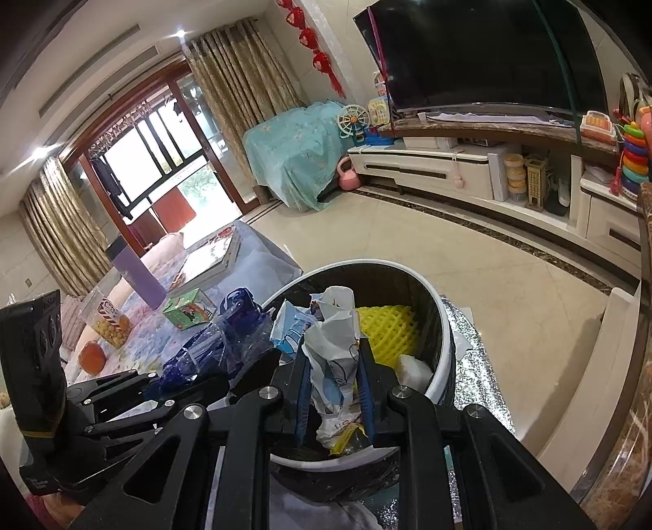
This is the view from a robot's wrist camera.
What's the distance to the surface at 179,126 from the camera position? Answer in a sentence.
The z-distance from the camera to the surface at 179,126 is 271.6 centimetres.
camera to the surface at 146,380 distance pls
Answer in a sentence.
From the lens, the surface at 146,380 is about 13.7 centimetres away.
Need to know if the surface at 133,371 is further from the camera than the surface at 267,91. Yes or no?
no
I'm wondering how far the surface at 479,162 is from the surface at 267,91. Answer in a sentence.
A straight line from the surface at 267,91 to the surface at 479,162 would be 222.8 centimetres long.
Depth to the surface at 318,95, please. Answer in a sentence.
The distance between the camera and the surface at 318,95 comes out to 193.1 centimetres.
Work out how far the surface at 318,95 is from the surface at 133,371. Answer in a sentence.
Between the surface at 318,95 and the surface at 133,371, the distance is 256.1 centimetres.
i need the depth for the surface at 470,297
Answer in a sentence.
Along the camera's viewing axis, the surface at 470,297 is 72.3 centimetres out.
